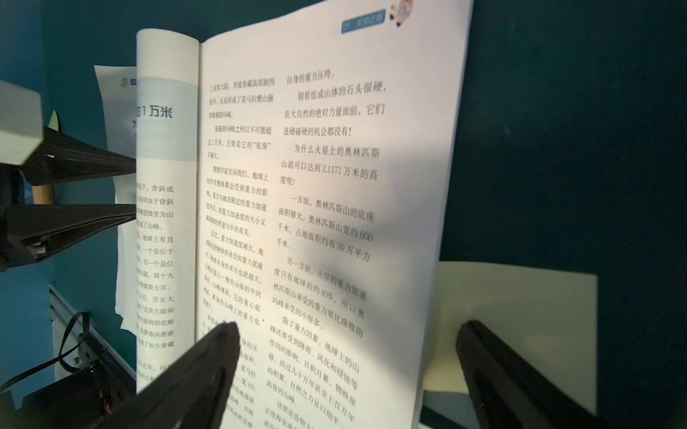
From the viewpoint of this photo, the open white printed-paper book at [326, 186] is 0.12 meters away.
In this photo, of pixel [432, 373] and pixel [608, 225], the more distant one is pixel [432, 373].
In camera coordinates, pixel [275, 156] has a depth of 0.14 meters.
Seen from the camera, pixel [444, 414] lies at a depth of 0.10 meters.
